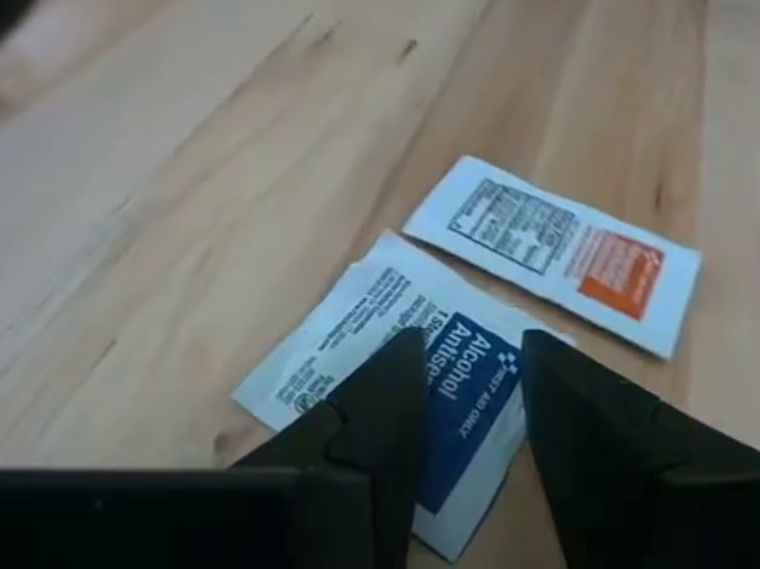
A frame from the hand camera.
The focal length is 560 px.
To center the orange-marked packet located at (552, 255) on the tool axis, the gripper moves 0.019 m right and 0.013 m up.
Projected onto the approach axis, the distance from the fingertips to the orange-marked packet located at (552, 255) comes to 0.023 m.
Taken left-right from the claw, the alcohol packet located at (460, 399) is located 0.003 m left.
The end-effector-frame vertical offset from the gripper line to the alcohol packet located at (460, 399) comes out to 0.005 m down.
